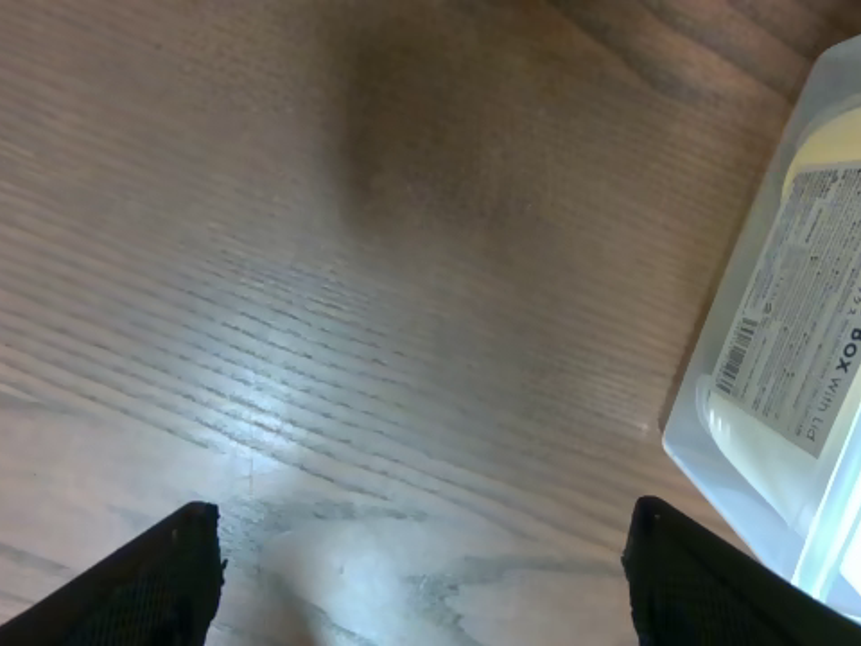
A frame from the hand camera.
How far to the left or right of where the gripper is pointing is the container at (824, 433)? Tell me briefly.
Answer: About 4.1 inches right, I think.
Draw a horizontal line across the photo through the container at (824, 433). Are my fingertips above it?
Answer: No.
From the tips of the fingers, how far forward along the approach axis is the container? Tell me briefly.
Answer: 1.9 inches forward.
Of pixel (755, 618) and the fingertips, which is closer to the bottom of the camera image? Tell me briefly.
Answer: Pixel (755, 618) is nearer the bottom of the camera image than the fingertips.
